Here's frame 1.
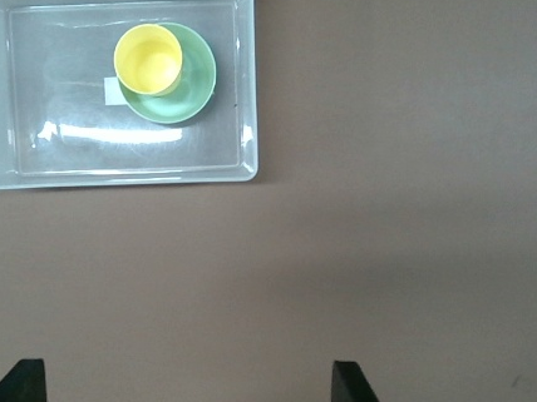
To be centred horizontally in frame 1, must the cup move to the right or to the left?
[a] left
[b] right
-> [b]
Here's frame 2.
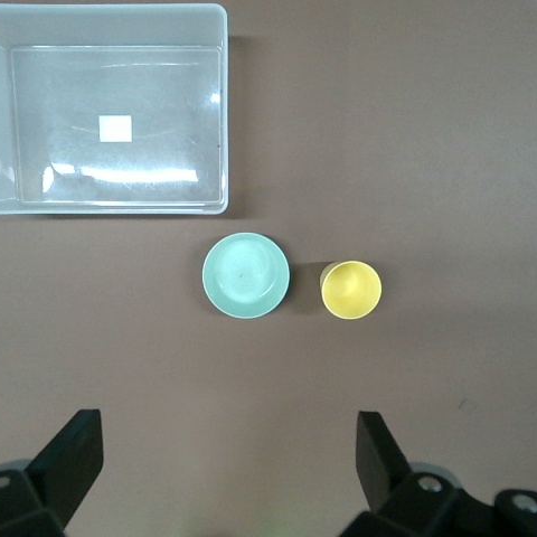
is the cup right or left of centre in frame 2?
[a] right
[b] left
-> [a]
